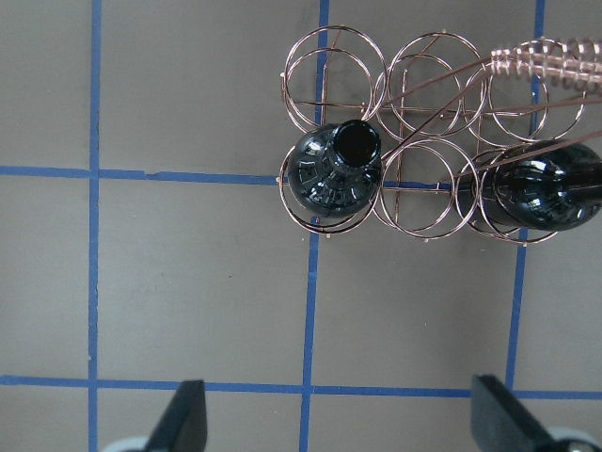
Up-down offset from the TCP line to the bottle at 345,143, per the wrist camera?
Answer:
Relative to where the jaws point in the wrist view, the bottle at 345,143 is 9.5 cm up.
What's the distance from my viewpoint to the bottle at 345,143?
Answer:
The bottle at 345,143 has a depth from the camera of 22.9 cm.
To get my fingers lined up with the bottle at 345,143, which way and how far do I move sideways?
Answer:
To line the gripper up with the bottle at 345,143, it needs to move 1.0 cm to the right.
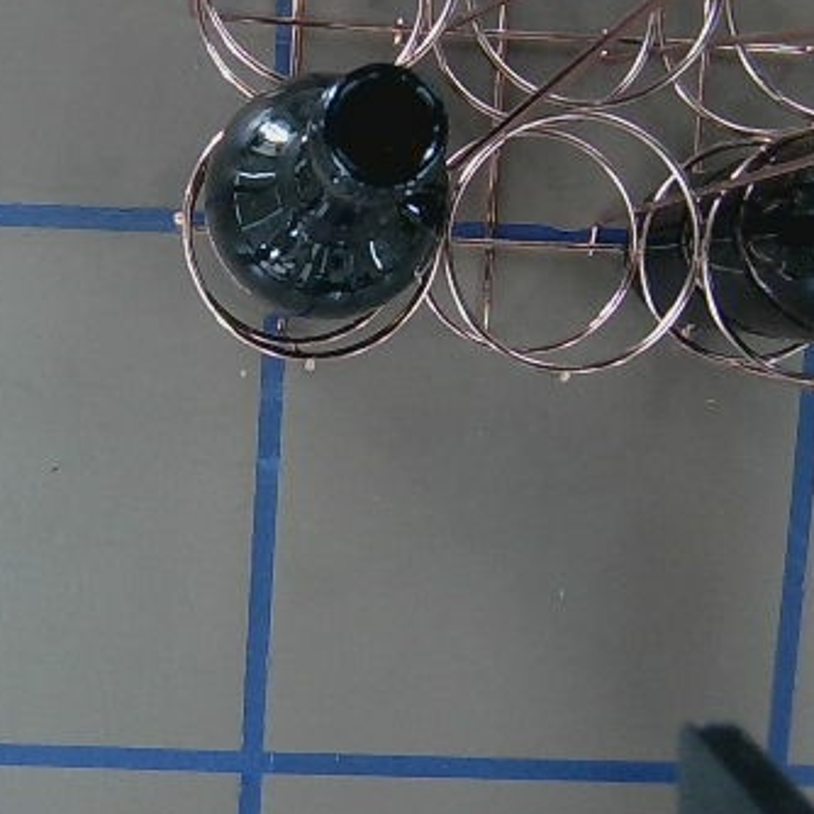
Up-down offset from the TCP line to the bottle at 325,181, per the wrist camera?
Answer:
Relative to where the jaws point in the wrist view, the bottle at 325,181 is 8.5 cm up.
What's the distance from my viewpoint to the bottle at 325,181?
Answer:
The bottle at 325,181 has a depth from the camera of 24.3 cm.
